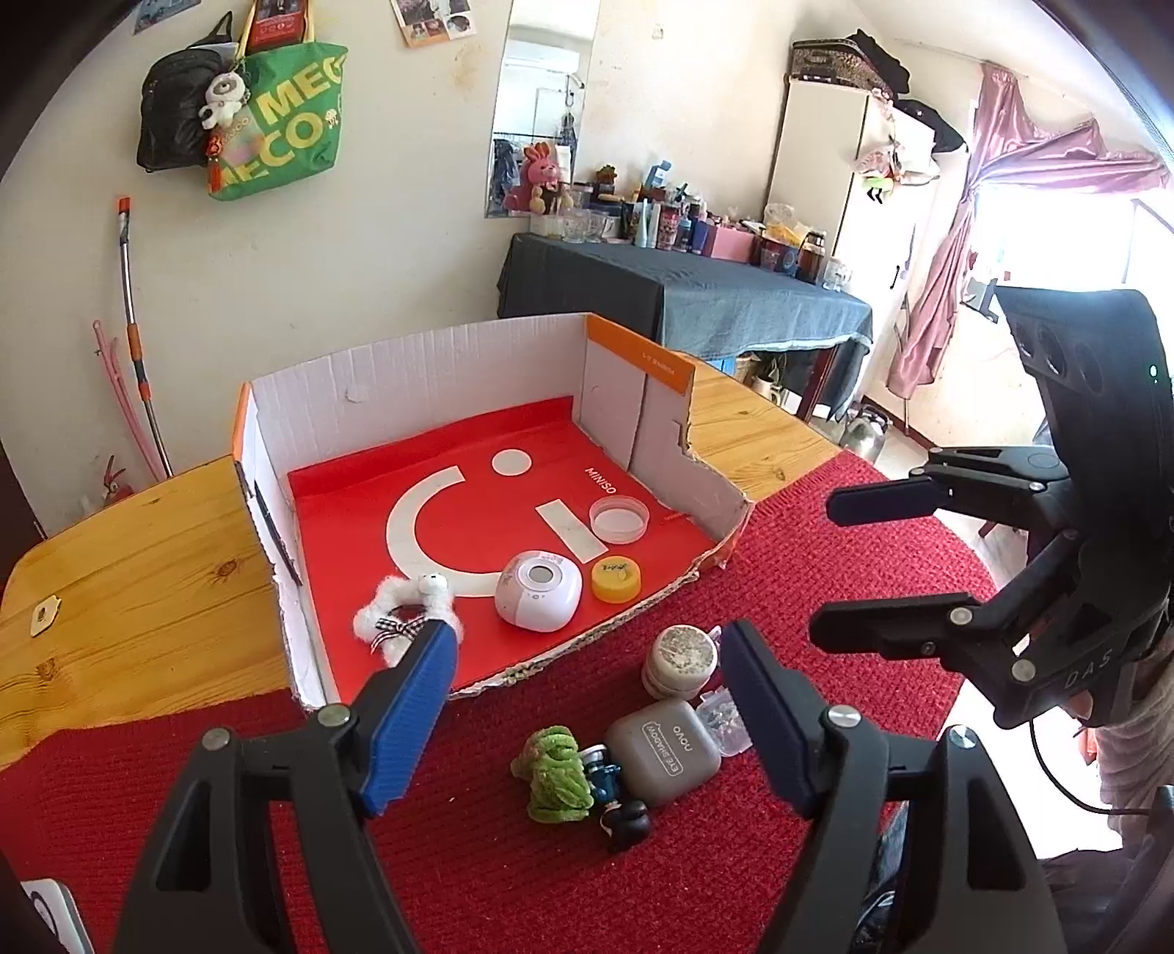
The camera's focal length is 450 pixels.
If the camera were centred on the white fluffy toy at 381,627 and should pan to centre the yellow lid, which pan direction would be an error, left or right?
Left.
If someone pokes the right side of the yellow lid from the camera's perspective, does it slide farther or closer with respect to the white fluffy toy at 381,627?
Closer.
Leaving out the nearer of the yellow lid and the green yarn toy at 548,763 to the camera, is the yellow lid the one left?
Yes.
If y increases upward from the bottom of the image, is the y of the green yarn toy at 548,763 minus the y of the yellow lid negative or positive?
Negative.
Should the photographer's focus distance for the green yarn toy at 548,763 be set nearer or farther compared with that for the yellow lid?
Nearer.
